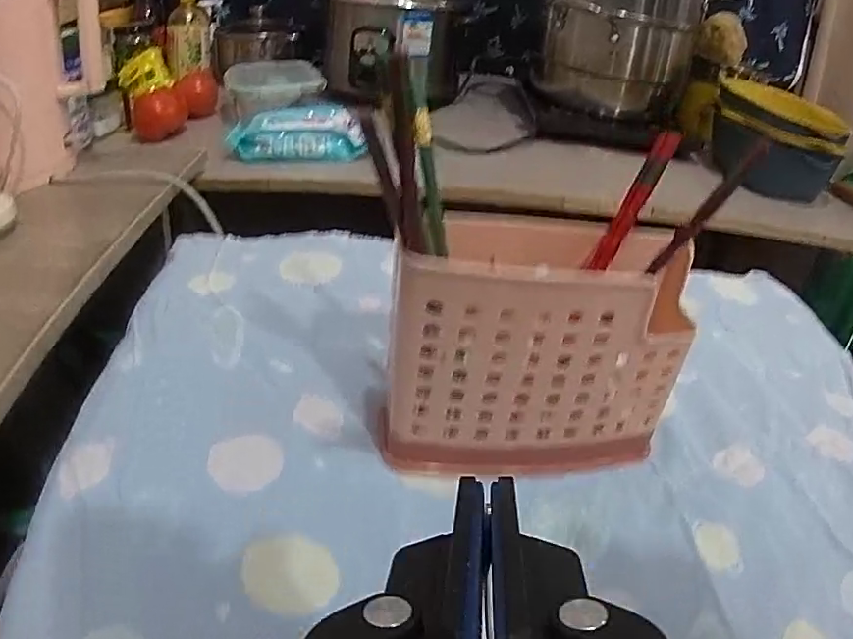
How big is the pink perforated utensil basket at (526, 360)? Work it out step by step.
Actual size ≈ 16.1 cm
Edge pixels: (531, 472), (549, 219)
Size in the image = sqrt((549 - 531)^2 + (472 - 219)^2) = 254 px
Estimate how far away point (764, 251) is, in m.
0.920
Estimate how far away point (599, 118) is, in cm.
89.8
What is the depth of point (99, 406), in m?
0.363
